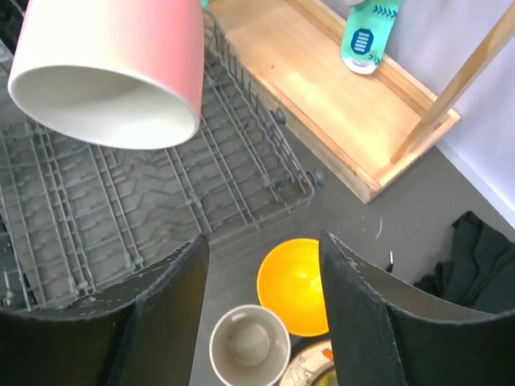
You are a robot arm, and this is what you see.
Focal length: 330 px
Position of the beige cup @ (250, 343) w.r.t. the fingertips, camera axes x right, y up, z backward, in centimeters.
(-2.7, -19.2, -32.7)

